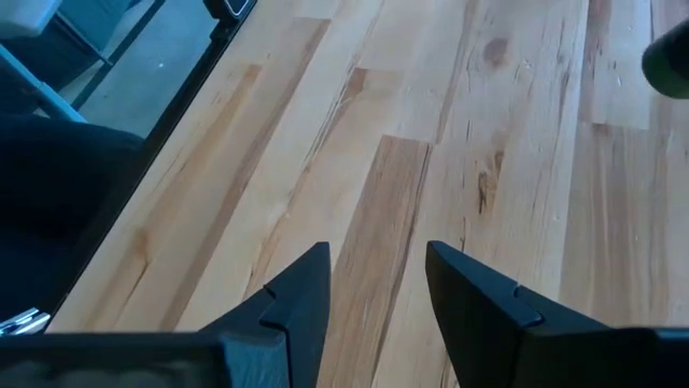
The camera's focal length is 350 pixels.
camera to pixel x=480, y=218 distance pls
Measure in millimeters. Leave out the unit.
227
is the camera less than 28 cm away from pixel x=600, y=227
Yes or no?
Yes.
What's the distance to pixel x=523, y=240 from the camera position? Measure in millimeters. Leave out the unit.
215
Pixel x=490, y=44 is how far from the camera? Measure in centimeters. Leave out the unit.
29
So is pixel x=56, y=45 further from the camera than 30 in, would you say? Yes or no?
Yes.
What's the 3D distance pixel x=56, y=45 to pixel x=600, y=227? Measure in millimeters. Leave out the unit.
2129
